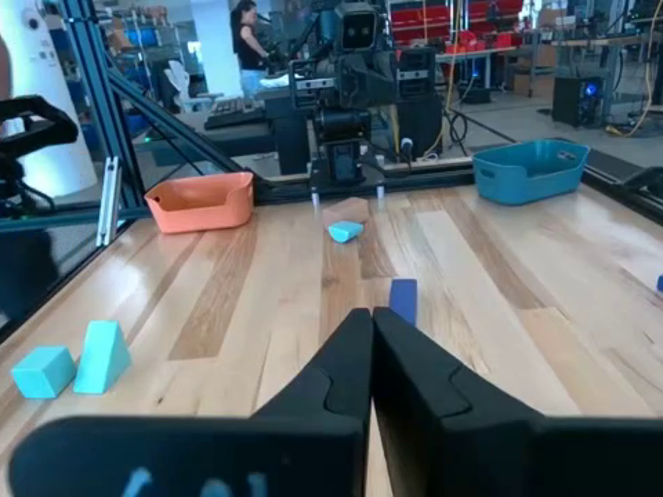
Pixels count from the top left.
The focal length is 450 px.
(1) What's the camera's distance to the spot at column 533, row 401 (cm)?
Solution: Estimated at 30.3 centimeters.
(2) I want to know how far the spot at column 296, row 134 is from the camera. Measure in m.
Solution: That's 1.118 meters.
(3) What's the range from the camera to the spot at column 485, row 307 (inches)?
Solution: Maybe 16.3 inches.
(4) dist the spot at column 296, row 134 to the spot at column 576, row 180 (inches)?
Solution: That's roughly 26.4 inches.
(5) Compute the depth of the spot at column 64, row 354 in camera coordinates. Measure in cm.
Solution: Its depth is about 36.8 centimeters.
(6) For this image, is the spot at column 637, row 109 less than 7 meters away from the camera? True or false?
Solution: true
